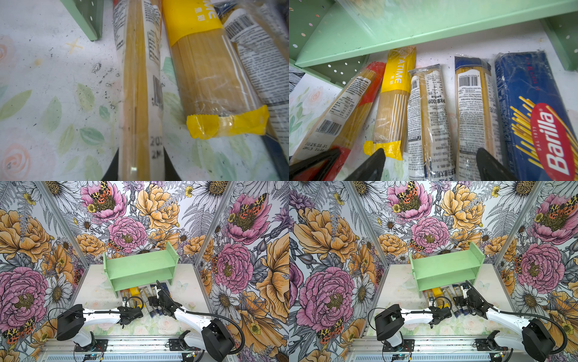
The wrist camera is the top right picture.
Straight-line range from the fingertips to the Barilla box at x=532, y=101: 6.0 inches.
